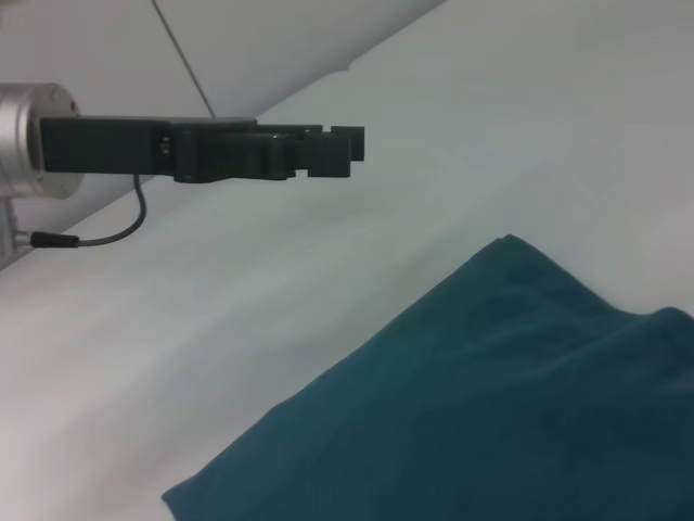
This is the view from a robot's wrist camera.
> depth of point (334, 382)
34.5 centimetres
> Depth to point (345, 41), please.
80.4 centimetres
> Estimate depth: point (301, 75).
79.1 centimetres
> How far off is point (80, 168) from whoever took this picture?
30.7 centimetres
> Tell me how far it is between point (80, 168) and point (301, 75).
52.1 centimetres
